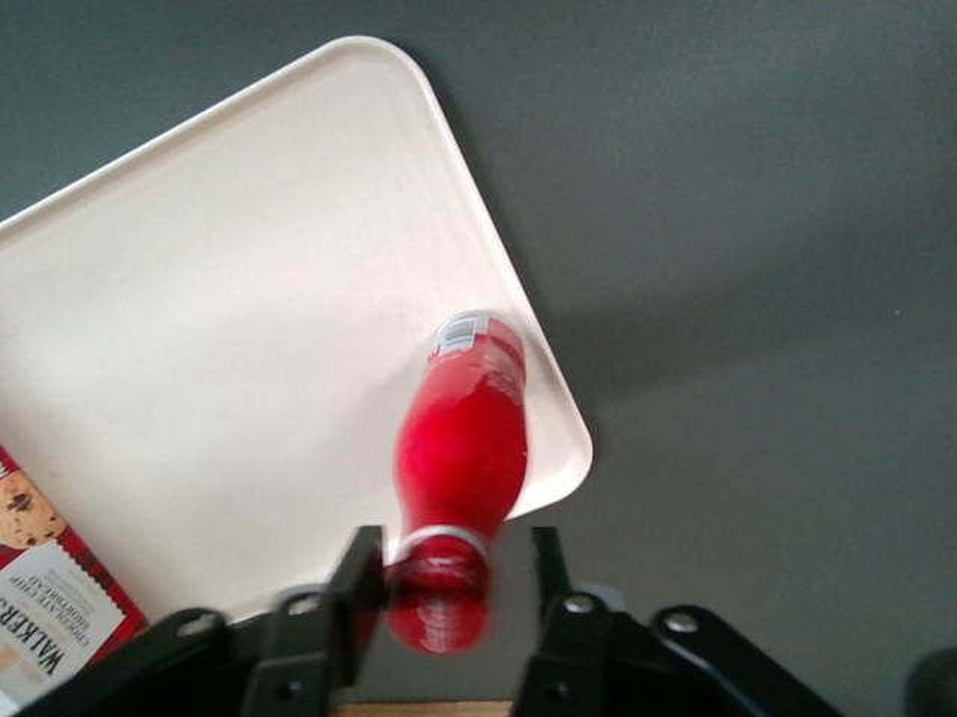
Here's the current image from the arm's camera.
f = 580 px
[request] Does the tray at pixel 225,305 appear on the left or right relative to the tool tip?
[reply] Left
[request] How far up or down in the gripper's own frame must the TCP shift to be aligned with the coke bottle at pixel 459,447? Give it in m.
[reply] Up 0.021 meters
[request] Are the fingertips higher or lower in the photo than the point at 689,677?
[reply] Higher
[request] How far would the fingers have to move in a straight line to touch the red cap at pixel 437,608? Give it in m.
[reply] 0.015 meters
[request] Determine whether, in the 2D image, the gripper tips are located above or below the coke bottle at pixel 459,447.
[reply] Below
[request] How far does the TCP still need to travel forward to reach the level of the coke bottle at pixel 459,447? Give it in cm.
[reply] 3.5 centimeters
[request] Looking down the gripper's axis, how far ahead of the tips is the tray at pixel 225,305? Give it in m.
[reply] 0.162 meters
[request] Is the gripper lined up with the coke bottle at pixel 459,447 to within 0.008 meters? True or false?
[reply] False
